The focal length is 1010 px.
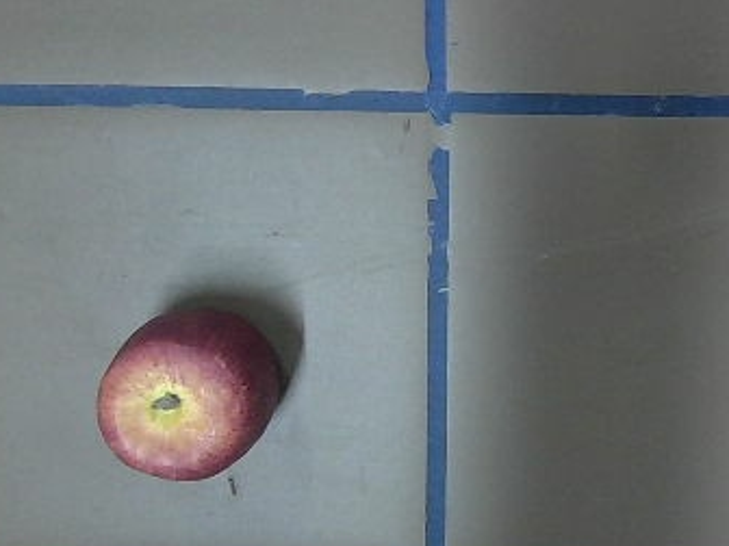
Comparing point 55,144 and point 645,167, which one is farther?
point 55,144

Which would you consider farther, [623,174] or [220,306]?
[220,306]

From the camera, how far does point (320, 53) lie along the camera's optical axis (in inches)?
18.52

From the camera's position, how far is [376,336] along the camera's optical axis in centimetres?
49.9

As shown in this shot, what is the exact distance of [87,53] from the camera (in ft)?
1.585

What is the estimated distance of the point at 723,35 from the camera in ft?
1.462

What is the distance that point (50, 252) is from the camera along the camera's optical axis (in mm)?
508

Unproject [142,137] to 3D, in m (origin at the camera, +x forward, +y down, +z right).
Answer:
(0.490, -0.064, -0.104)

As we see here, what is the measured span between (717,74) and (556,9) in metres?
0.081

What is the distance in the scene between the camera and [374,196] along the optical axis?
48.3 cm

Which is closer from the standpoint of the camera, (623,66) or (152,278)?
(623,66)

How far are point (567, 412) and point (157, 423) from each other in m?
0.194

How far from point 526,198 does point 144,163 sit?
0.182m

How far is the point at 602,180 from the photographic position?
0.468 metres

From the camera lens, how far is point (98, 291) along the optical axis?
51.0 centimetres

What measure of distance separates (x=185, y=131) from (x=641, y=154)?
21.5cm

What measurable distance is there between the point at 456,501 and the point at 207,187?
19.9cm

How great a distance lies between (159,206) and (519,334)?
18.4 centimetres

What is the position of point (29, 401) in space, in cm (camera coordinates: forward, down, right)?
(52.7, 6.3, -16.4)

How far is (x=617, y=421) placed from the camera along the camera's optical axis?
49.4 centimetres

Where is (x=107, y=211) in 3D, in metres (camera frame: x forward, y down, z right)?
(0.500, -0.030, -0.121)
